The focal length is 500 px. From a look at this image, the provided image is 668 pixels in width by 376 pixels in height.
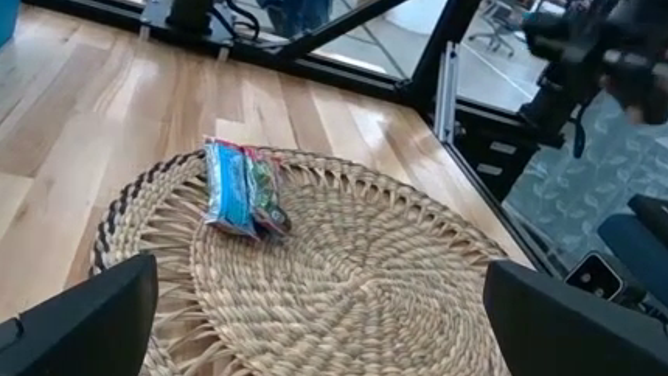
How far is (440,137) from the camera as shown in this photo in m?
0.729

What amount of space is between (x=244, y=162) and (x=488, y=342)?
0.226 m

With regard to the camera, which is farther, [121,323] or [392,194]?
[392,194]

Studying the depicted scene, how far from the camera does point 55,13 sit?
2.046ft

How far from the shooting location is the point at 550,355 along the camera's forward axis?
89 mm

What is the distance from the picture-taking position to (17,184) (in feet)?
1.081

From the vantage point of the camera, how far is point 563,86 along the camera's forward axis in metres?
0.875

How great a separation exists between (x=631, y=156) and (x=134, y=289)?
2.652 meters

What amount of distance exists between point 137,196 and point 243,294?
0.114 m

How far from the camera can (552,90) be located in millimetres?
888

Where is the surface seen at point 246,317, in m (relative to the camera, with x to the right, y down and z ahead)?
(-0.053, 0.078, 0.297)

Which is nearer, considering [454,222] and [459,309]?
[459,309]

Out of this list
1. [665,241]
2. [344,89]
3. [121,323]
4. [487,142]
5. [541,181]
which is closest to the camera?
[121,323]

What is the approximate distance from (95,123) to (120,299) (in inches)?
15.78

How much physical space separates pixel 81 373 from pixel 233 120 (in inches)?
19.11

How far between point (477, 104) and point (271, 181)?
1.916 ft

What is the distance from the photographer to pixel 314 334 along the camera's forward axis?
0.307 metres

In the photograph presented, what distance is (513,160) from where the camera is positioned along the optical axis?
91.2 centimetres

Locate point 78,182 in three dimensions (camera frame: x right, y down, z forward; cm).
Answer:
(-18.9, -0.4, 35.6)

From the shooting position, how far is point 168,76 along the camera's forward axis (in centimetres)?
58.0

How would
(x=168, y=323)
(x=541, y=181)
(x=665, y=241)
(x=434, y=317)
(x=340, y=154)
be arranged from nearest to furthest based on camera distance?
(x=168, y=323)
(x=434, y=317)
(x=340, y=154)
(x=665, y=241)
(x=541, y=181)

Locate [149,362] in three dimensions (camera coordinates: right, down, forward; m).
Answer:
(-0.093, 0.089, 0.245)

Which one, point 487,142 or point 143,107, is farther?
point 487,142
